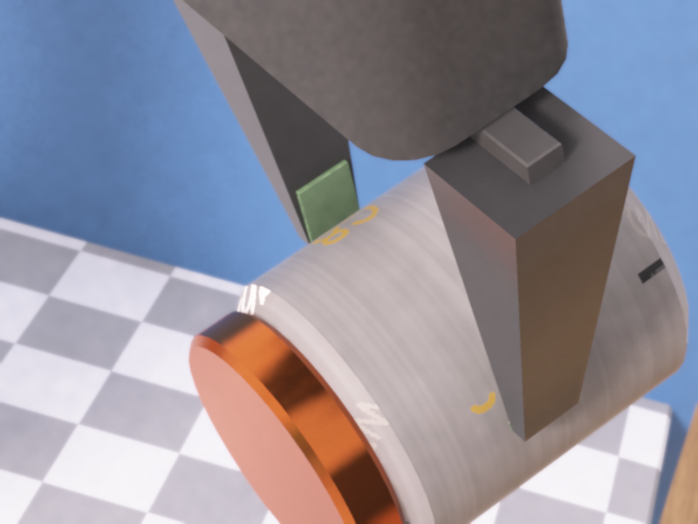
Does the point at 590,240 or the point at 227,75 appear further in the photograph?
the point at 227,75

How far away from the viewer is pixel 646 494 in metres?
1.00

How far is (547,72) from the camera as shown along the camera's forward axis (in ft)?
1.54

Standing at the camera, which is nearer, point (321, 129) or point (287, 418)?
point (287, 418)

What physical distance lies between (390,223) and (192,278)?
536mm

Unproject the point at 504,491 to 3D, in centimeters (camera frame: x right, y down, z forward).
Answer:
(3.9, 5.7, 56.6)

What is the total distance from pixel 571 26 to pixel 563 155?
54.0 cm

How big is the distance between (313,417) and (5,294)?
1.757 ft

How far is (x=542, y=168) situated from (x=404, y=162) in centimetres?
58.3

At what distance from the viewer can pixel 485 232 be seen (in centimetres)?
46.7

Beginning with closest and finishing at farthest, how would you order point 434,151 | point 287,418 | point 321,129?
point 434,151, point 287,418, point 321,129

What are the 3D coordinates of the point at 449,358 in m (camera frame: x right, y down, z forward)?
(0.024, 0.023, 0.541)

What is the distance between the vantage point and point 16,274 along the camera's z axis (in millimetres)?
1065

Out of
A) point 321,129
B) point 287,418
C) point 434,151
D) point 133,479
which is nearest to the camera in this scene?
point 434,151

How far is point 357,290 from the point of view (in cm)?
54.7

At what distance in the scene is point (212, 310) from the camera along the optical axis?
1.07 metres

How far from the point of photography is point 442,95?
0.45 m

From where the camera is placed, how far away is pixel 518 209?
459mm

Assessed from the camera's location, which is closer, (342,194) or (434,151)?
(434,151)

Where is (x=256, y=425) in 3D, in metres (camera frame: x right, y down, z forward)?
(-0.023, 0.040, 0.558)

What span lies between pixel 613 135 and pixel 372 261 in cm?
47.8

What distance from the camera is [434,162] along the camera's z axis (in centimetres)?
47.2
